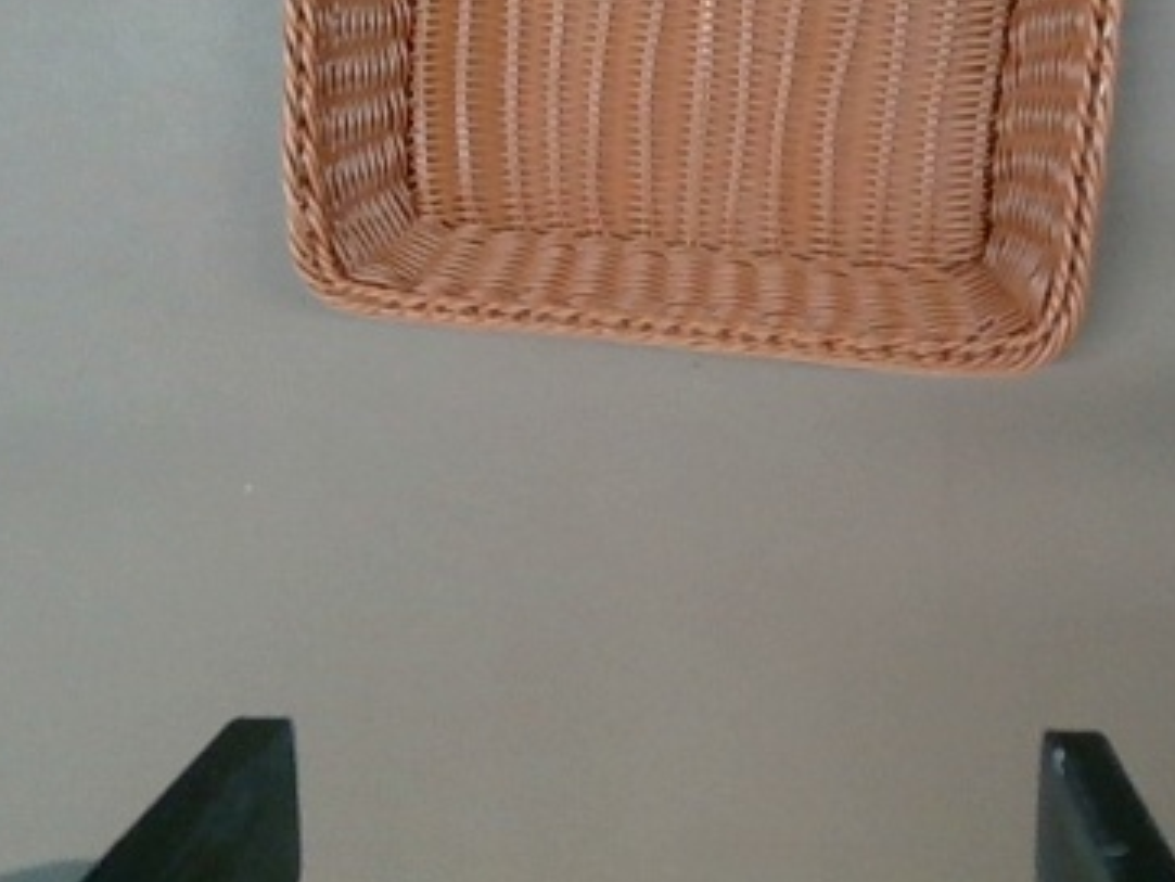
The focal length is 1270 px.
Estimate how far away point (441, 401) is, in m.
0.619
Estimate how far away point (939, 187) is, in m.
0.582
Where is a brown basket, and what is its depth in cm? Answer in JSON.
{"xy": [353, 17], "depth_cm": 55.5}
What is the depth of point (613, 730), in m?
0.645
